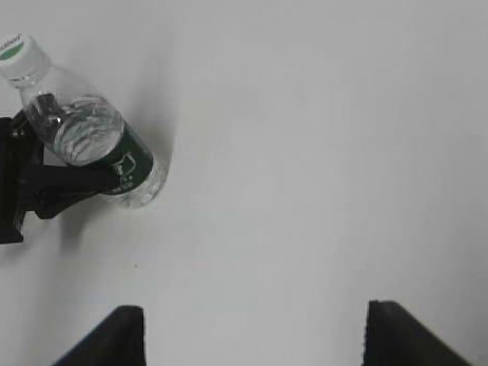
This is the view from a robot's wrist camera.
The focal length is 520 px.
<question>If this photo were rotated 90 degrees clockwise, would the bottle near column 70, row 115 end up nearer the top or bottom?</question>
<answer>Top.</answer>
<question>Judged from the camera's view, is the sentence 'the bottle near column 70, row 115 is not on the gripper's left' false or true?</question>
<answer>False.</answer>
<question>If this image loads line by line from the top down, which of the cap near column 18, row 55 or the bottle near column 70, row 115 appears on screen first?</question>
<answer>The cap.</answer>
